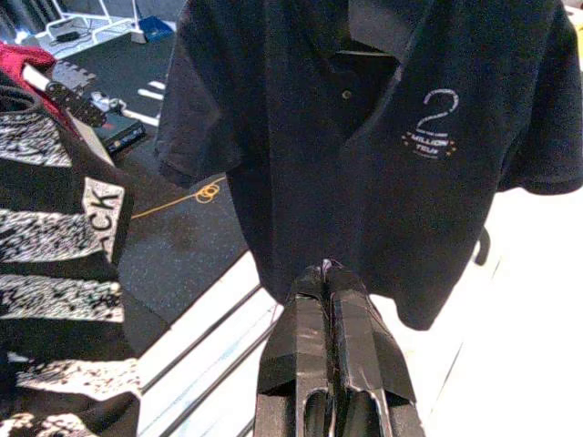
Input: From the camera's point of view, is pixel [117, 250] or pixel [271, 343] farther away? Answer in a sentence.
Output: Comparing pixel [117, 250] and pixel [271, 343], the more distant object is pixel [117, 250].
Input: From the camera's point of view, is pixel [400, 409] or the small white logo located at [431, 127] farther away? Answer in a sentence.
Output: Comparing pixel [400, 409] and the small white logo located at [431, 127], the more distant object is the small white logo located at [431, 127].
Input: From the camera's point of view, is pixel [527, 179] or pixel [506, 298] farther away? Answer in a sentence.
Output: Comparing pixel [527, 179] and pixel [506, 298], the more distant object is pixel [506, 298].
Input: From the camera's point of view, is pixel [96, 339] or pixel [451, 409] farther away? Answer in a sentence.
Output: Comparing pixel [96, 339] and pixel [451, 409], the more distant object is pixel [451, 409].
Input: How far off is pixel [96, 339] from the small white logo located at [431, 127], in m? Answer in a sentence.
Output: The segment joining the small white logo located at [431, 127] and pixel [96, 339] has a length of 0.412 meters.
